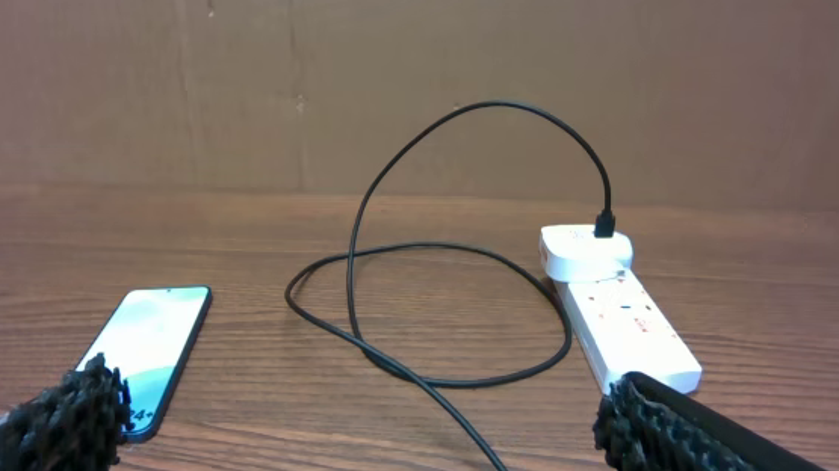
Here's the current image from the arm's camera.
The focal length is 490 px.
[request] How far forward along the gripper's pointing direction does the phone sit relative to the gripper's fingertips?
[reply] 23.1 cm
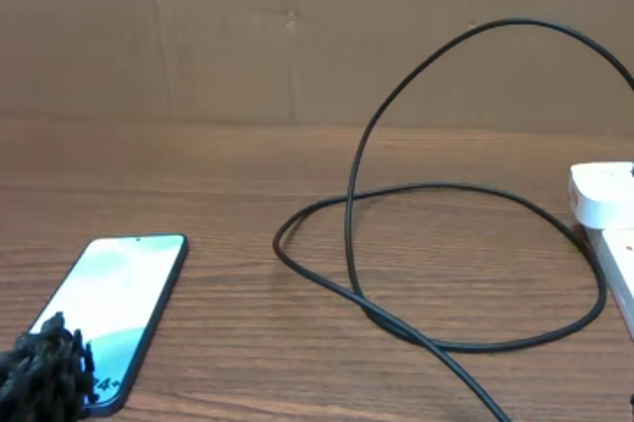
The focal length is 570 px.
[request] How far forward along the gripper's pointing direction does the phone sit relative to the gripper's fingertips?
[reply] 22.6 cm
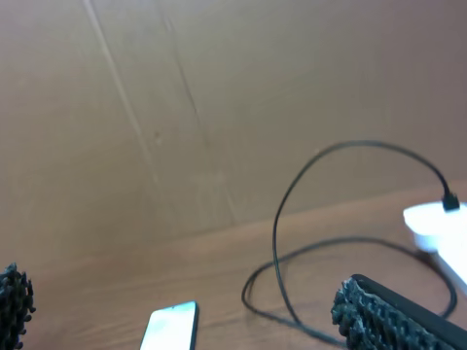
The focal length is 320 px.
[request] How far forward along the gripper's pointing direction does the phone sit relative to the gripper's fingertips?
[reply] 23.1 cm
